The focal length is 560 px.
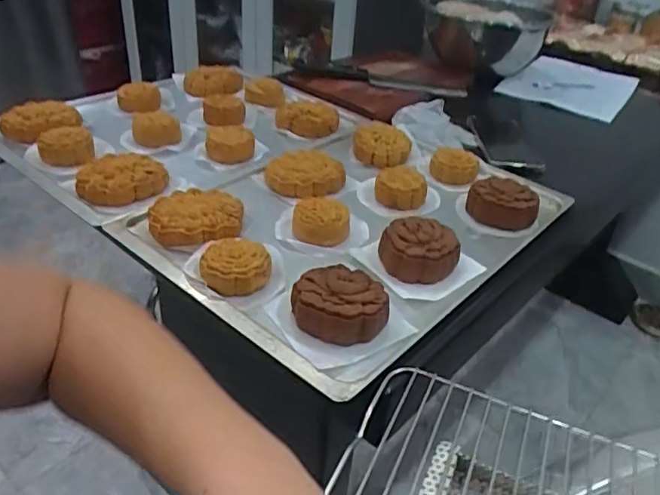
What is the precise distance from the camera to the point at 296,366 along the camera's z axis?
424 mm

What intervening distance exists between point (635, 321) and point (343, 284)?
1.630 meters

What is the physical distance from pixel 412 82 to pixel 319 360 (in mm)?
642

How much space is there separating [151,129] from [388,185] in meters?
0.311

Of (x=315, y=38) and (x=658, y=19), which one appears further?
(x=315, y=38)

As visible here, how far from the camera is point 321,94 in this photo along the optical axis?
0.922 m

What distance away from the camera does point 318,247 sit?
559mm

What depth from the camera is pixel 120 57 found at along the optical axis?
2516mm

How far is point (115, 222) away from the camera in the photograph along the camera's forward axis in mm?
567

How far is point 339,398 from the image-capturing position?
398 mm

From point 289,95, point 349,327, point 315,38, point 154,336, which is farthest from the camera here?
point 315,38

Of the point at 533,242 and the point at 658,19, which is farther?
the point at 658,19

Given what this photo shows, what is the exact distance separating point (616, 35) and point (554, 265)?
0.876m

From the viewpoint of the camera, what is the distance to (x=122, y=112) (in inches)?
32.33

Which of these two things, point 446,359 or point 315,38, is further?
point 315,38

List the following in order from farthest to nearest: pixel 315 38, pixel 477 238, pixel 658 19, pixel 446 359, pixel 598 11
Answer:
pixel 315 38
pixel 598 11
pixel 658 19
pixel 477 238
pixel 446 359

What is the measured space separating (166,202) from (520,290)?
0.372 meters

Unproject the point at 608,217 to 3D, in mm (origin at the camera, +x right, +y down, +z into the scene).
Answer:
(384, -41, 760)

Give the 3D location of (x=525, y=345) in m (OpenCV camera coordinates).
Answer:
(0.603, 0.304, 1.710)

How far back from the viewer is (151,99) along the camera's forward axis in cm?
81.5

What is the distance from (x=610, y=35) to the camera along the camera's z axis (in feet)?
4.114

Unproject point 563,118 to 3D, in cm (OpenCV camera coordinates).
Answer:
(39.7, -22.0, 94.2)

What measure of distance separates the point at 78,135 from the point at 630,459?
0.652 meters
